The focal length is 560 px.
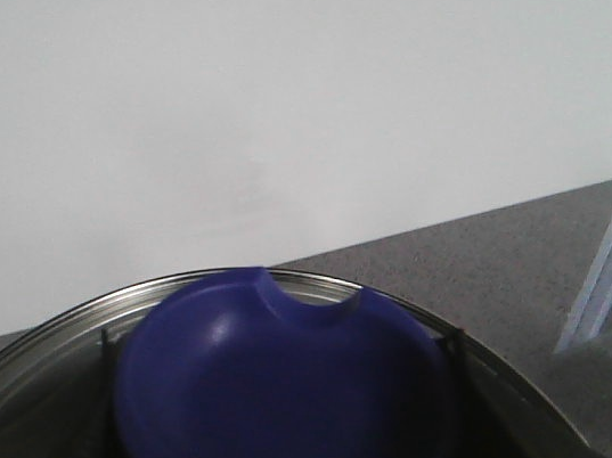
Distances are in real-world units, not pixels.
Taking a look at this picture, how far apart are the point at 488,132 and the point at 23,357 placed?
45.9cm

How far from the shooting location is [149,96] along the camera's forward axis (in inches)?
14.01

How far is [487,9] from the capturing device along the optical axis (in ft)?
1.496

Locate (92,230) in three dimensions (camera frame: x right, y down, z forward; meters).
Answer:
(-0.148, 0.001, 0.387)

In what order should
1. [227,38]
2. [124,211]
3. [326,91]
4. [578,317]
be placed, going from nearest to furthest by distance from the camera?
[227,38], [124,211], [326,91], [578,317]

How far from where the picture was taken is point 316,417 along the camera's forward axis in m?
0.098

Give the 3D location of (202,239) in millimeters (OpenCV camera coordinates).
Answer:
(-81, 8, 437)

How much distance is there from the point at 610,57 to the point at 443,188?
20.8 centimetres

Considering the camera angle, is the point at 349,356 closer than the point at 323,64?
Yes

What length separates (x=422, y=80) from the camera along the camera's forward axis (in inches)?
18.16

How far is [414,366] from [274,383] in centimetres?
2.5

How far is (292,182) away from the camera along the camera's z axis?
451 mm

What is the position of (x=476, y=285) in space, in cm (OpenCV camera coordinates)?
(14.6, 4.8, 48.7)

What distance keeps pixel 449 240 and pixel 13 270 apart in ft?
1.211

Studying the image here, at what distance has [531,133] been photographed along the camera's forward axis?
22.18 inches

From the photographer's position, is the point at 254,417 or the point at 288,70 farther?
the point at 288,70

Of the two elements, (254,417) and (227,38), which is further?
(227,38)

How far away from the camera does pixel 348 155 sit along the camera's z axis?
0.465m

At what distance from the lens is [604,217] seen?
0.597 m

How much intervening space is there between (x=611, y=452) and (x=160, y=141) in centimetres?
35.0

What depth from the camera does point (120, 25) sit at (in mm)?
326

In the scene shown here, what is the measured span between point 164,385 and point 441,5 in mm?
409

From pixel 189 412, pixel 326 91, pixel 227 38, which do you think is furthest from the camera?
pixel 326 91
